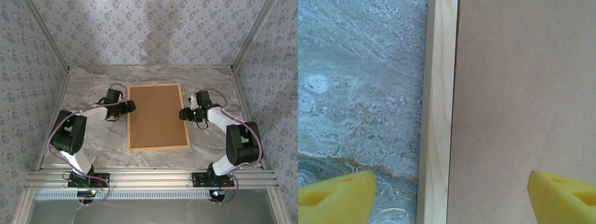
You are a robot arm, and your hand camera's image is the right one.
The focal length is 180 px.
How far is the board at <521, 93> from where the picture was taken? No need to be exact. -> roughly 17 centimeters
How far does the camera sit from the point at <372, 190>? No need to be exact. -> roughly 9 centimeters
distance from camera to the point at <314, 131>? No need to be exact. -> roughly 9 centimeters
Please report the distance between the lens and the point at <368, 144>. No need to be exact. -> roughly 11 centimeters
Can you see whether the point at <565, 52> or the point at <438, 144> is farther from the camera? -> the point at <565, 52>
